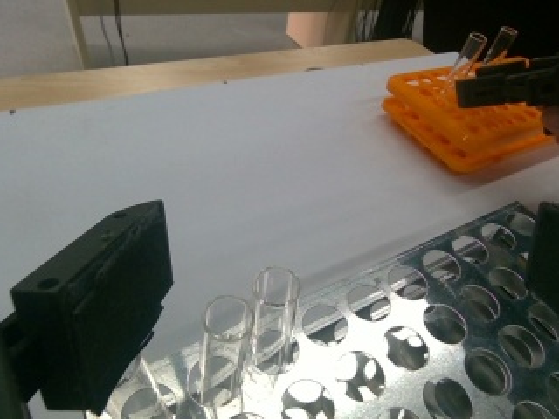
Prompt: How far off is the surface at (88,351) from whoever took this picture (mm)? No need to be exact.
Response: 65 mm

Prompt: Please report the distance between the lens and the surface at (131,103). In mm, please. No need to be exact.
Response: 375 mm

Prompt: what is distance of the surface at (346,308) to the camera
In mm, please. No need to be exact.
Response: 233 mm

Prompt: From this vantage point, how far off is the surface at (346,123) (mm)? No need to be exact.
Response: 397 mm

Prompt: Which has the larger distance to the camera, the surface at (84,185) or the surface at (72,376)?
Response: the surface at (84,185)

